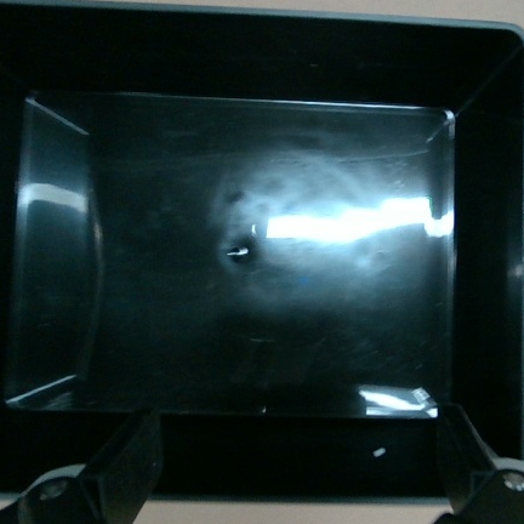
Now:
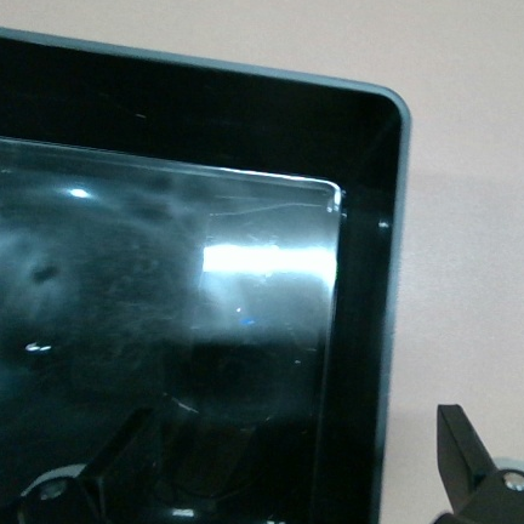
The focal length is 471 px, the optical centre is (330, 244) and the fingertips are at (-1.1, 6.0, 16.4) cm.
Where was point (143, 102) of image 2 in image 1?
[321, 54]
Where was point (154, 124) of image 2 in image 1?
[321, 71]
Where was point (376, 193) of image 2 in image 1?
[499, 118]
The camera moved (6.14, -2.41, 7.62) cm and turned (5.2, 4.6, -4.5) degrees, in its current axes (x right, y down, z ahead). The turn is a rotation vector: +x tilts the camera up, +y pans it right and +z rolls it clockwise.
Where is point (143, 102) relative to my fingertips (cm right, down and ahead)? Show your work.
In image 1: (321, 54)
Lens distortion: small
With the camera's turn undone = (321, 54) rotated by (-5.2, -4.6, 4.5) degrees = (297, 100)
Disparity in x = 297 - 143 = 154 px
Pixels from centre = 297 - 330 = -33 px
Depth = (focal length × move right - pixels from centre × move ahead) / disparity = (471 × 6.14 - (-33) × 7.62) / 154 = (2891.94 - (-251.46)) / 154 = 3143.4 / 154 = 20.4 cm
Right of the camera = (x - centre x) × depth / focal length = (143 - 330) × 20.4 / 471 = -8.1 cm
Down from the camera = (y - centre y) × depth / focal length = (102 - 244) × 20.4 / 471 = -6.2 cm
Offset = (right, down, depth) - fingertips = (-8.1, -6.2, 20.4) - (-1.1, 6.0, 16.4) = (-7.0, -12.2, 4.0) cm
Would closing now pinch that exact spot? no
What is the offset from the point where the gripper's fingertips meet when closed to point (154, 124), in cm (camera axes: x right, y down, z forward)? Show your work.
In image 1: (321, 71)
Lens distortion: small
With the camera's turn undone = (321, 71) rotated by (-5.2, -4.6, 4.5) degrees = (295, 116)
Disparity in x = 295 - 154 = 141 px
Pixels from centre = 295 - 330 = -35 px
Depth = (focal length × move right - pixels from centre × move ahead) / disparity = (471 × 6.14 - (-35) × 7.62) / 141 = (2891.94 - (-266.7)) / 141 = 3158.64 / 141 = 22.4 cm
Right of the camera = (x - centre x) × depth / focal length = (154 - 330) × 22.4 / 471 = -8.4 cm
Down from the camera = (y - centre y) × depth / focal length = (124 - 244) × 22.4 / 471 = -5.7 cm
Offset = (right, down, depth) - fingertips = (-8.4, -5.7, 22.4) - (-1.1, 6.0, 16.4) = (-7.3, -11.7, 6.0) cm
Would closing now pinch that exact spot? no
